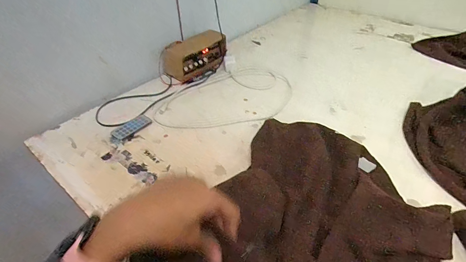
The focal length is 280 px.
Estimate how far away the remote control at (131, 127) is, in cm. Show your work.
Opposite edges: (113, 137), (149, 117)
True size across the view ≈ 9.0 cm
Size in pixels = √((149 − 113)² + (137 − 117)²) = 41 px
Depth = focal length × true size ÷ size in pixels = 280 × 9.0 ÷ 41 = 61.5 cm
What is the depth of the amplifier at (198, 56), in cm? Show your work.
Opposite edges: (163, 68), (226, 45)
True size across the view ≈ 18.9 cm
Size in pixels = √((226 − 163)² + (68 − 45)²) = 67 px
Depth = focal length × true size ÷ size in pixels = 280 × 18.9 ÷ 67 = 79.0 cm
